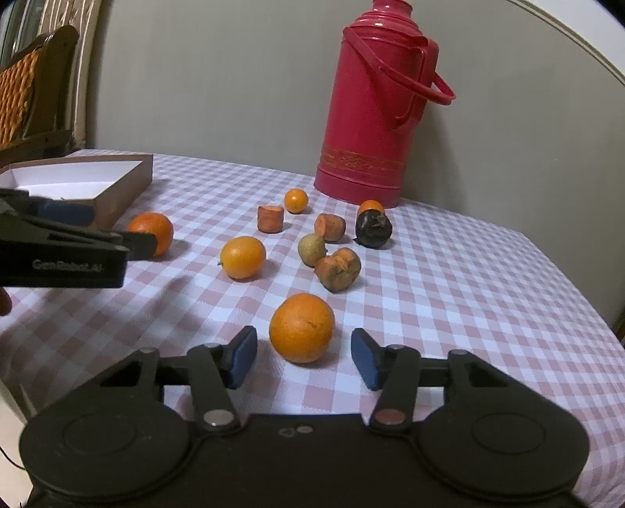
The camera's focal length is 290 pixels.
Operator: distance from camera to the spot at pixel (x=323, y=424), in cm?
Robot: 5.6 cm
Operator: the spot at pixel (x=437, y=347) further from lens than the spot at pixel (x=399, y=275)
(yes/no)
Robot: no
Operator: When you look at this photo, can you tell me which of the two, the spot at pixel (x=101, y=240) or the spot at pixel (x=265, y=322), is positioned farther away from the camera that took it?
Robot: the spot at pixel (x=265, y=322)
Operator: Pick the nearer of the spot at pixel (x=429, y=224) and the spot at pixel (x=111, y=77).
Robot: the spot at pixel (x=429, y=224)
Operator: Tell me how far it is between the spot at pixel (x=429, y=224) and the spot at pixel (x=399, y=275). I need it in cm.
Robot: 21.0 cm
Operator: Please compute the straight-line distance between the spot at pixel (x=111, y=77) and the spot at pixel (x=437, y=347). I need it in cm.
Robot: 93.3 cm
